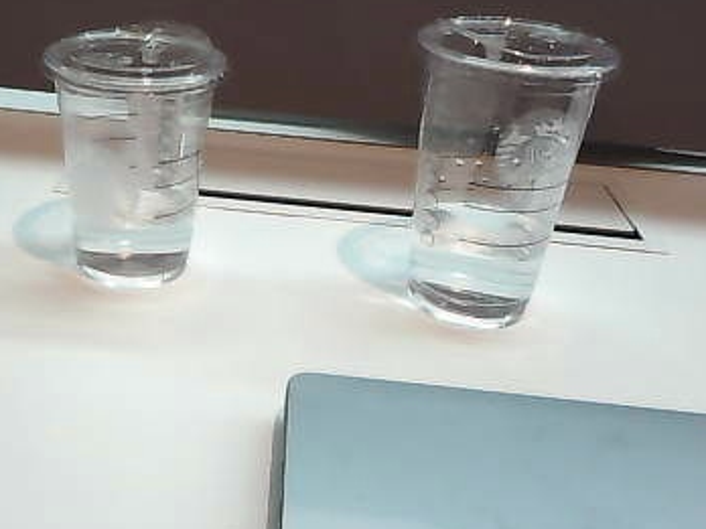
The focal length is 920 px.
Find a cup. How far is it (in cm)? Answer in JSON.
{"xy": [512, 88], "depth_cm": 42.4}
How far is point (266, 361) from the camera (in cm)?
44.6
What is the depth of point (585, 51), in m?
0.447
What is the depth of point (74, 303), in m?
0.487
